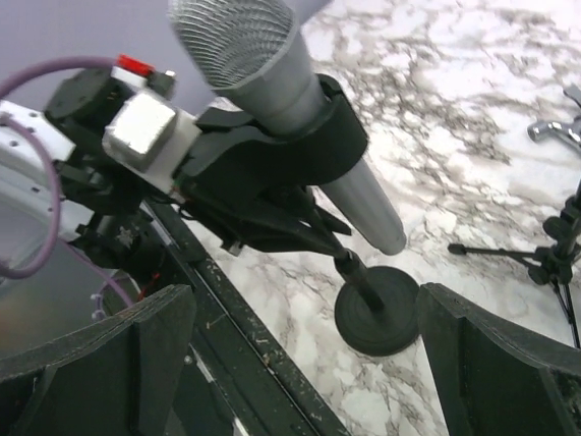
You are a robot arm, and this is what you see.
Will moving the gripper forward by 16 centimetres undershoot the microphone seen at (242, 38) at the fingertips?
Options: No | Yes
No
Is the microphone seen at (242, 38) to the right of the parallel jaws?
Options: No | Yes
No
